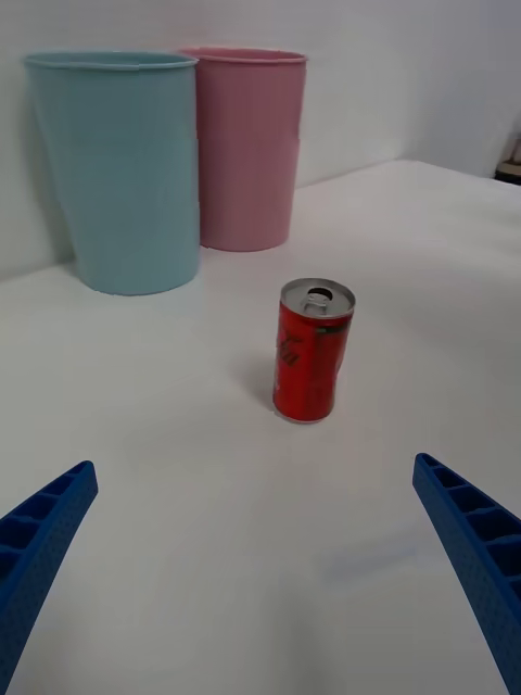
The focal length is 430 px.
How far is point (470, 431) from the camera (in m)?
0.33
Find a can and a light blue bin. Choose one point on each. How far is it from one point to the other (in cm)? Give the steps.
Can: pixel (314, 351), depth ≈ 29.2 cm
Light blue bin: pixel (118, 175), depth ≈ 40.3 cm
Difference across the image ≈ 23.9 cm
Depth difference = 40.3 − 29.2 = 11.1 cm
Distance = √(difference across the image² + depth difference²) = √(23.9² + 11.1²) = 26.4 cm
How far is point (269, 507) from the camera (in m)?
0.28
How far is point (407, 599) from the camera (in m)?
0.23
